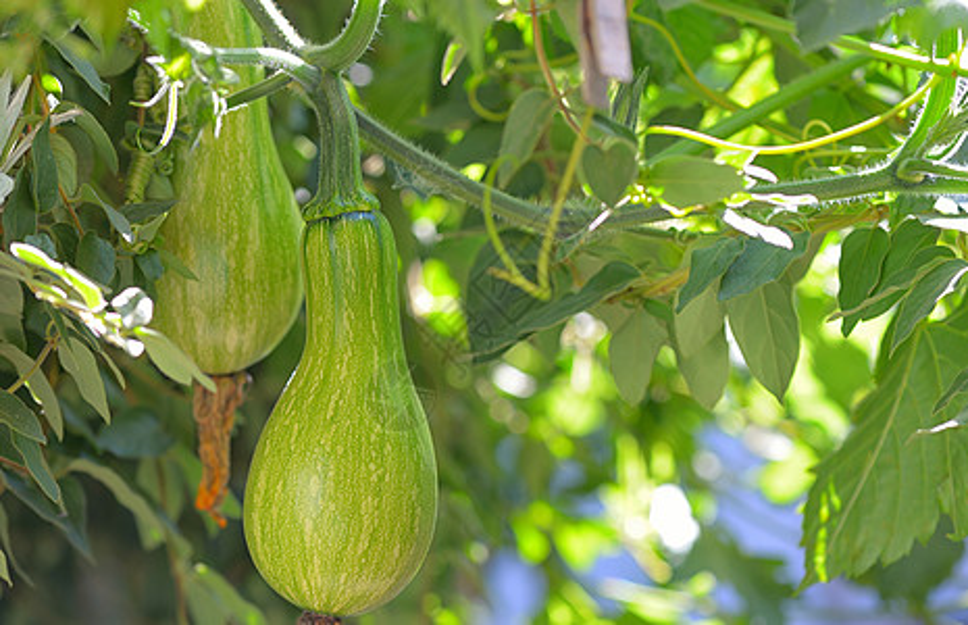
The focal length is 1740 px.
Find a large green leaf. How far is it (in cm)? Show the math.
Position in the image: (538, 313)
Edge pixels: (471, 338), (638, 271)
Span in the image = √((638 - 471)² + (338 - 271)²) = 180 px
True span ≈ 9.7 cm
Distance = focal length · true span / span in the image = 1740 · 9.7 / 180 = 93.8 cm
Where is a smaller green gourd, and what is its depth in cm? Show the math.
Position in the image: (344, 436)
Edge pixels: (336, 611), (361, 211)
Span in the image = √((361 - 336)² + (611 - 211)²) = 401 px
True span ≈ 18.7 cm
Distance = focal length · true span / span in the image = 1740 · 18.7 / 401 = 81.1 cm
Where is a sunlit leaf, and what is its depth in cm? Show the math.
Position in the image: (767, 334)
Edge pixels: (760, 288), (777, 398)
Span in the image = √((777 - 760)² + (398 - 288)²) = 111 px
True span ≈ 5.8 cm
Distance = focal length · true span / span in the image = 1740 · 5.8 / 111 = 90.9 cm
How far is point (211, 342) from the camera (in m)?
0.89
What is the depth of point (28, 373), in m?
0.83
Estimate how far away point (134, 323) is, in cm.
71.2
